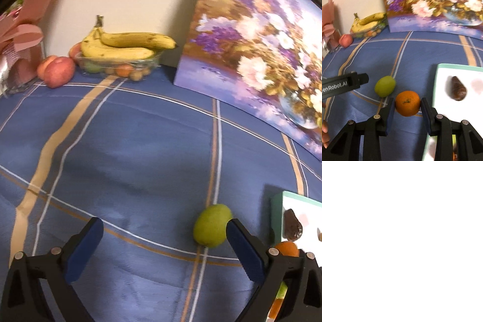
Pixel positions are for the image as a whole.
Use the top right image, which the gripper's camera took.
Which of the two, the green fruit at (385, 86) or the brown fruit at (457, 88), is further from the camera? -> the green fruit
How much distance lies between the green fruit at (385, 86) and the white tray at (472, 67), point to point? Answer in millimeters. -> 197 mm
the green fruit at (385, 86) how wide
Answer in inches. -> 2 in
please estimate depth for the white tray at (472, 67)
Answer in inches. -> 6 in
